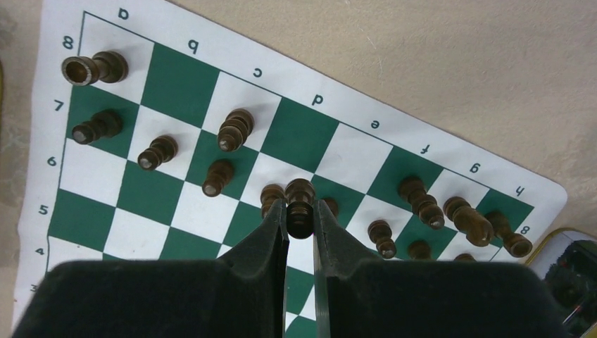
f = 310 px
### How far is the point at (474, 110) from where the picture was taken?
18.1 cm

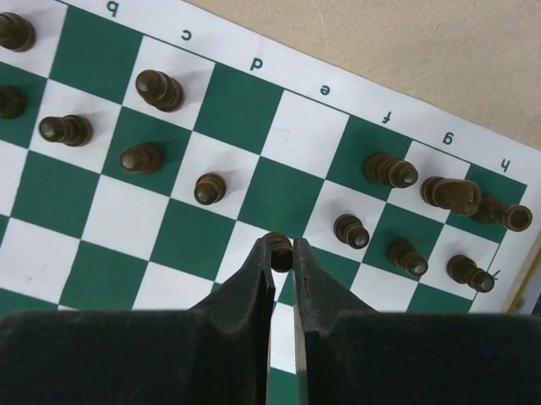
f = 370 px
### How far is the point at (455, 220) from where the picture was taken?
20.4 cm

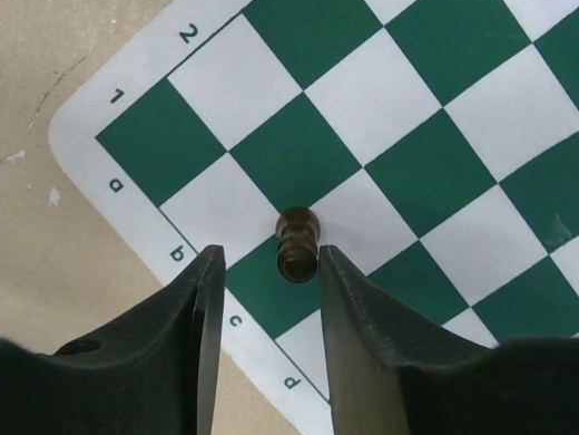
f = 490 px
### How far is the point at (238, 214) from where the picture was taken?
19.5 cm

